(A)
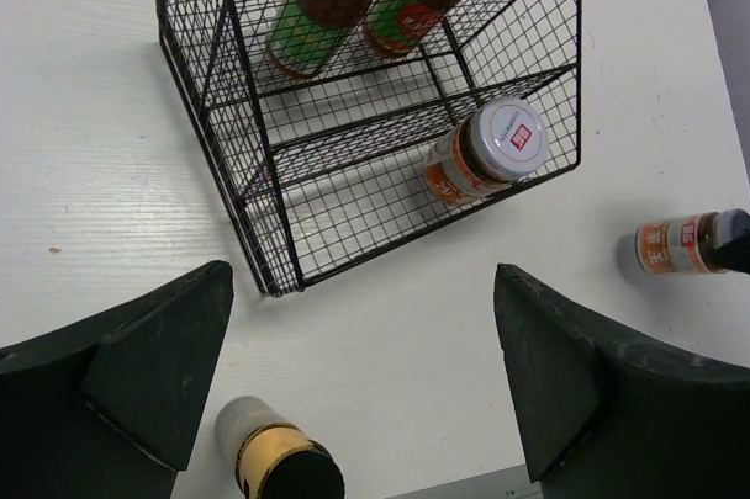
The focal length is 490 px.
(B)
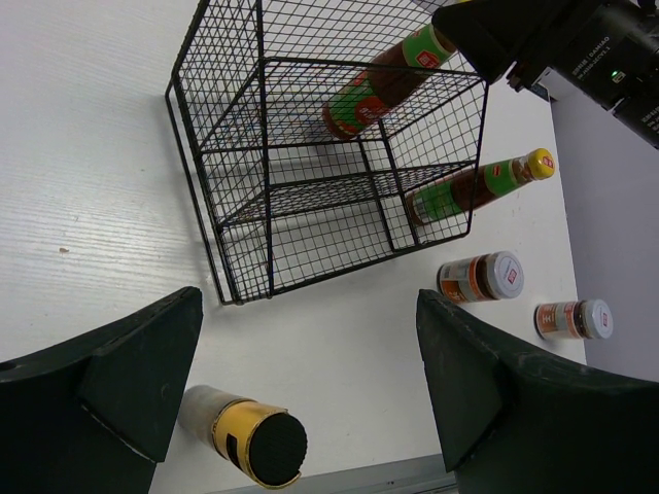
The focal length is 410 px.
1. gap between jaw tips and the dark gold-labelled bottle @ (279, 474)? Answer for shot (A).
around 0.114 meters
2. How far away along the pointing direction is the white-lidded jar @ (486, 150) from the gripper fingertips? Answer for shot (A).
around 0.172 meters
